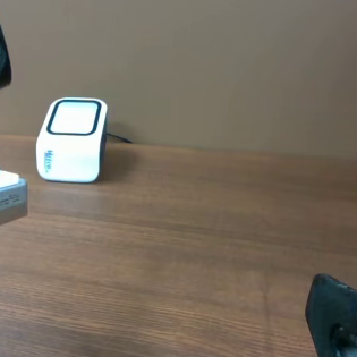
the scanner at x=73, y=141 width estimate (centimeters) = 9.6
